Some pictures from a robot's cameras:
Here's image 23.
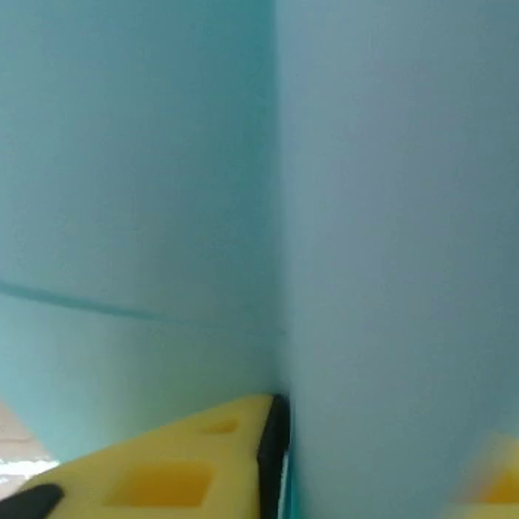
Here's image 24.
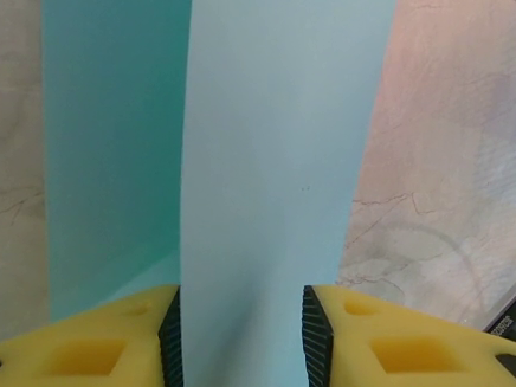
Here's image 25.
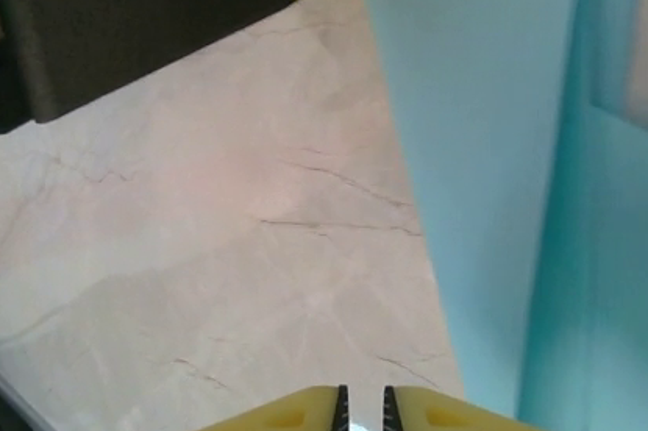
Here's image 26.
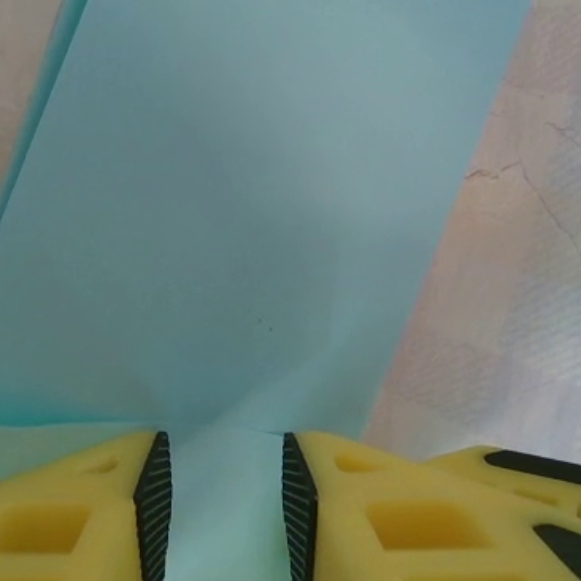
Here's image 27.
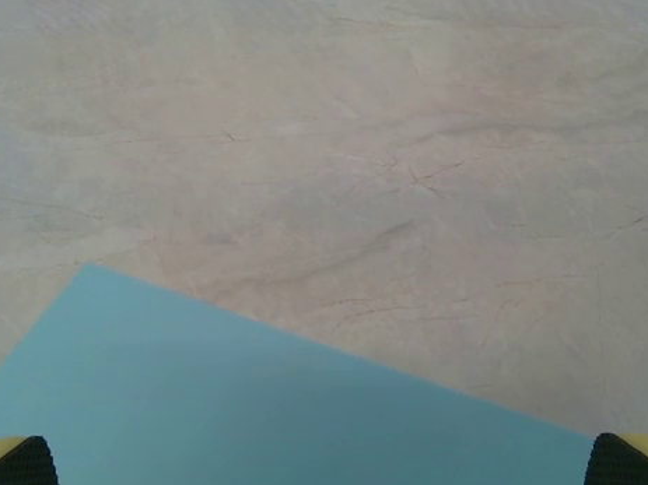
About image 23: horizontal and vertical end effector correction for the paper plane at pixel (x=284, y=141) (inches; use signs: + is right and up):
0, 2
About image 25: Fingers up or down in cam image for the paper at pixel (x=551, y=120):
up
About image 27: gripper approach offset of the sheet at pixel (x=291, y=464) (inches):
2
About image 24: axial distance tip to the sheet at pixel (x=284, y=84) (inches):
1
